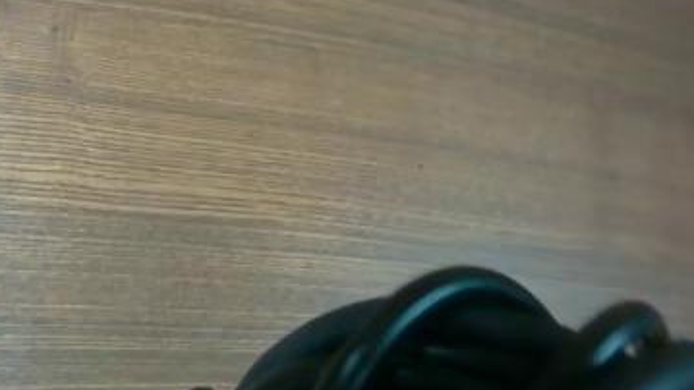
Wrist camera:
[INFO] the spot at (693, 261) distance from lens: 0.451 m.
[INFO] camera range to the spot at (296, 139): 0.336 m.
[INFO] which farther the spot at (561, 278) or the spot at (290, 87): The spot at (561, 278).
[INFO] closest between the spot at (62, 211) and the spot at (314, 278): The spot at (62, 211).
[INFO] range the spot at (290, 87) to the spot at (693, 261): 0.299 m.
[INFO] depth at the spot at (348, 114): 0.355 m.
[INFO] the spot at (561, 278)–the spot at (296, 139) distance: 0.183 m.
